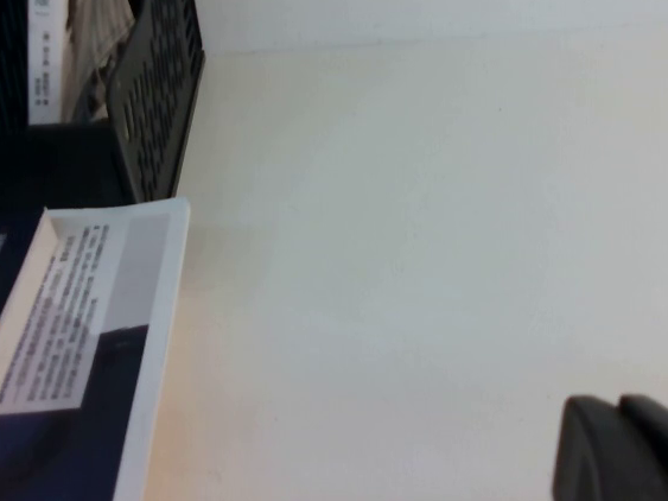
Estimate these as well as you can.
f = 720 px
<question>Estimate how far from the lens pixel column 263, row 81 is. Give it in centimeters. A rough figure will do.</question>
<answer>54</answer>
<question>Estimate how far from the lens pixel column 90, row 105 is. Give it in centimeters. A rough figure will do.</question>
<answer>41</answer>
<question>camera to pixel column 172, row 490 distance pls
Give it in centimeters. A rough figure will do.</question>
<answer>28</answer>
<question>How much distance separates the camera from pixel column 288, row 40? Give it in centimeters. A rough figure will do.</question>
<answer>57</answer>
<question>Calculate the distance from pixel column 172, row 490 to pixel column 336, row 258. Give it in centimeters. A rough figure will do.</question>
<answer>15</answer>
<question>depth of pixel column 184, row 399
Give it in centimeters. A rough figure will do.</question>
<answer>31</answer>
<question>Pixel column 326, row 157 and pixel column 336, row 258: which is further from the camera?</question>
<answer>pixel column 326, row 157</answer>
